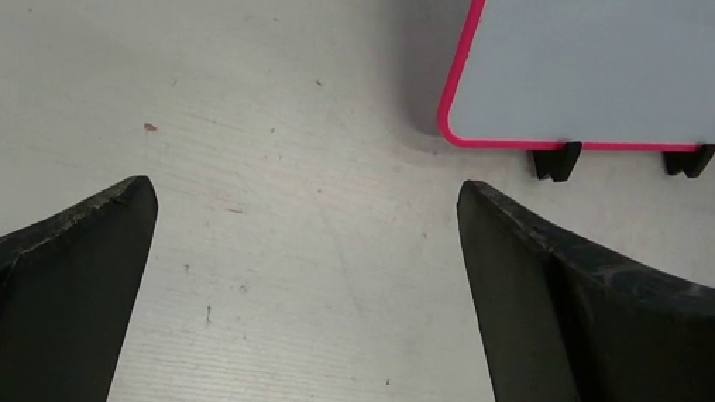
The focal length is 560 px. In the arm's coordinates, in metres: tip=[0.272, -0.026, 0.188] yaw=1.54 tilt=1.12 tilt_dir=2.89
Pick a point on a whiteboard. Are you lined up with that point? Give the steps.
Whiteboard: pixel (626, 21)
Where the gripper would land if lowered straight down: (187, 212)
Gap right in the image: about 0.252 m
Gap up in the image: about 0.121 m
Image right, in the arm's axes = (cos(yaw), sin(yaw)) = (cos(1.54), sin(1.54)) = (0.031, 1.000)
Image up, in the arm's axes = (-sin(yaw), cos(yaw)) = (-1.000, 0.031)
Move = gap right * image right + gap up * image up = 0.252 * (0.031, 1.000) + 0.121 * (-1.000, 0.031) = (-0.113, 0.256) m
Target = tip + move = (0.272, -0.026) + (-0.113, 0.256) = (0.159, 0.230) m
Length of the move = sqrt((-0.113)^2 + 0.256^2) = 0.280 m
Lined up (within 0.02 m)? 0.280 >= 0.02, so no
